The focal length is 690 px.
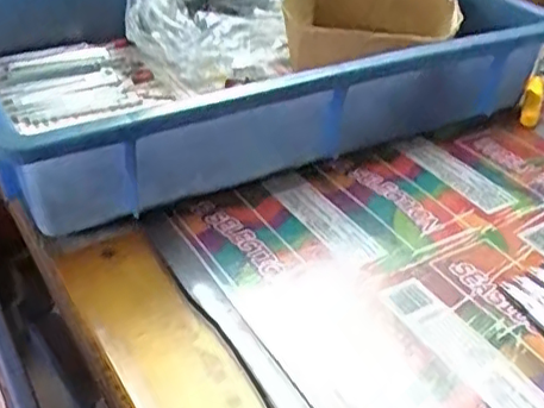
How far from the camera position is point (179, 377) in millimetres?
333

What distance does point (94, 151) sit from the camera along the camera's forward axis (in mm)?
370

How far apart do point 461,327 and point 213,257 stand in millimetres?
142

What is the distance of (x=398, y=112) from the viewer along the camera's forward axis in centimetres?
49.3

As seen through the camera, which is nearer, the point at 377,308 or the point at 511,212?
the point at 377,308

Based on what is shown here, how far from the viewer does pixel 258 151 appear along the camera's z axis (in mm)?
449

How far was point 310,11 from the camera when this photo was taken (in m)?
0.600

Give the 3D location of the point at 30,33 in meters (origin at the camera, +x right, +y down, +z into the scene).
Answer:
(-0.202, -0.143, 0.569)

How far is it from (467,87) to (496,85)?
1.10 inches

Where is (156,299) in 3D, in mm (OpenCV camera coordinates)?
(-61, 51, 366)

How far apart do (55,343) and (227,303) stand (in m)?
0.745

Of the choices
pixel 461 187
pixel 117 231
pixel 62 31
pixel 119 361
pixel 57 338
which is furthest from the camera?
pixel 57 338

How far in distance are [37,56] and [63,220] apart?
0.727ft

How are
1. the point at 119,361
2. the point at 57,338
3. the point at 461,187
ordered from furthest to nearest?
the point at 57,338
the point at 461,187
the point at 119,361

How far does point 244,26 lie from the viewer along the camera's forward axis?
1.922ft

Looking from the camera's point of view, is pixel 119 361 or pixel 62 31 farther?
pixel 62 31

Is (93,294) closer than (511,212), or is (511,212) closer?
(93,294)

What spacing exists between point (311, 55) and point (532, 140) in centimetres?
18.1

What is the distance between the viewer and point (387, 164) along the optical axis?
1.612 ft

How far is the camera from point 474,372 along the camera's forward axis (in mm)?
346

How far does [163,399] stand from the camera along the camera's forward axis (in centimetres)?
32.3

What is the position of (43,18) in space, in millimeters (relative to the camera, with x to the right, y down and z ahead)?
(-194, -157, 575)

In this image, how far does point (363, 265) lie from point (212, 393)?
0.125 meters
